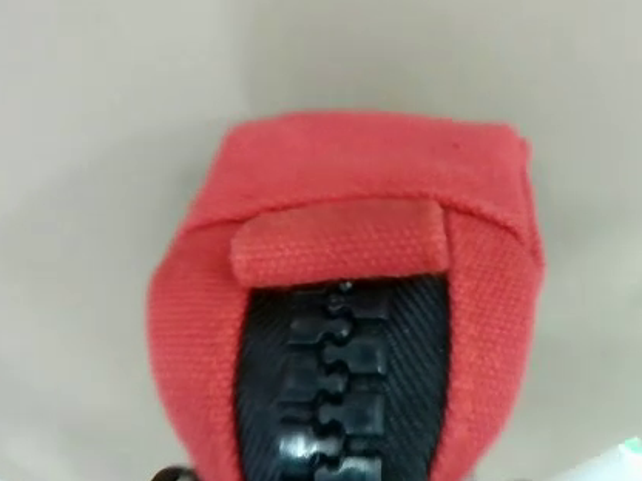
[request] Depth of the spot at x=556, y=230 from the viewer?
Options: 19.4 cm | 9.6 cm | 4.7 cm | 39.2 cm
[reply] 19.4 cm
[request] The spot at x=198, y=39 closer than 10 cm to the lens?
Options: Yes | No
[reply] No
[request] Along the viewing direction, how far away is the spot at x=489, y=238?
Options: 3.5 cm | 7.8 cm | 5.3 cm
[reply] 7.8 cm
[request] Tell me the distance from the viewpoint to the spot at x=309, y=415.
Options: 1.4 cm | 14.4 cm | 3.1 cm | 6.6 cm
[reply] 6.6 cm
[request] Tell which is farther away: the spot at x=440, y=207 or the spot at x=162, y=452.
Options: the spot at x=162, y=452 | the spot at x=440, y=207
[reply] the spot at x=162, y=452
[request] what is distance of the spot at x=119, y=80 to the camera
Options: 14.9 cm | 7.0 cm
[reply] 14.9 cm
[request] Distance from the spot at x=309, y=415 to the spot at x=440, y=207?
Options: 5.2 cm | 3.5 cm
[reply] 3.5 cm
